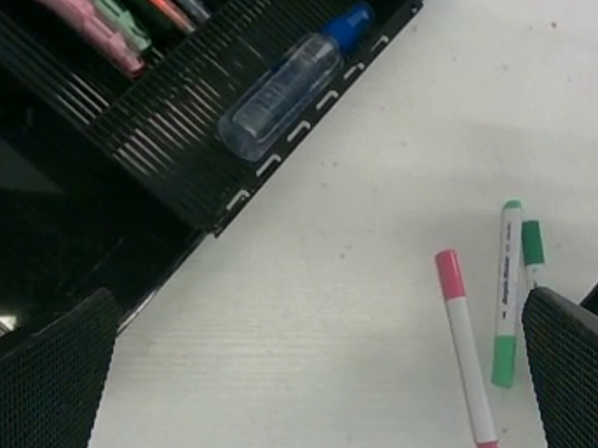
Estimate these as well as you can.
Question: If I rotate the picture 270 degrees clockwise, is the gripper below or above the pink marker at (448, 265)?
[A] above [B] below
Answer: B

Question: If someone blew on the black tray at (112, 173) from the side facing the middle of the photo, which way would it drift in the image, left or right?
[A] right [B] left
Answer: B

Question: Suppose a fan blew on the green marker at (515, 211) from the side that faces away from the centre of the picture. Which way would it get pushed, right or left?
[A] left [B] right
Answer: A

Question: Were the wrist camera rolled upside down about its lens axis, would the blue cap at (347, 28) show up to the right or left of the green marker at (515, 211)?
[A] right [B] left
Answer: A

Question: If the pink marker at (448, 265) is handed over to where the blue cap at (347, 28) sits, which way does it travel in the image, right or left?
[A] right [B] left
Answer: B

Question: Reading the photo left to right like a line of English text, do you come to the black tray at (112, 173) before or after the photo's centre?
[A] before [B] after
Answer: A

